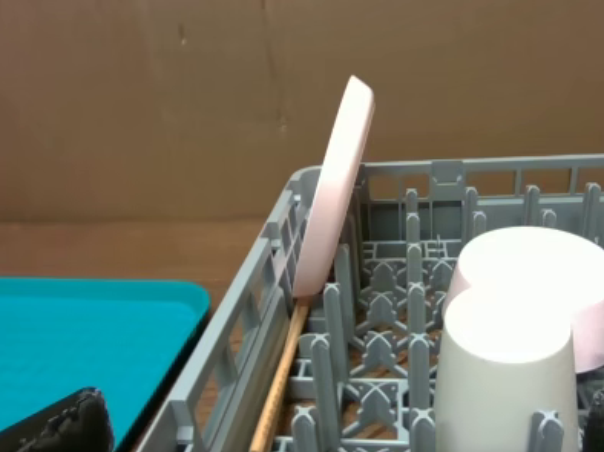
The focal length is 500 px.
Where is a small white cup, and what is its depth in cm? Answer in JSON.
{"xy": [508, 356], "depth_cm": 21.6}
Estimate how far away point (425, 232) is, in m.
0.524
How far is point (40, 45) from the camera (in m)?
0.596
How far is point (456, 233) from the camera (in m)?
0.519
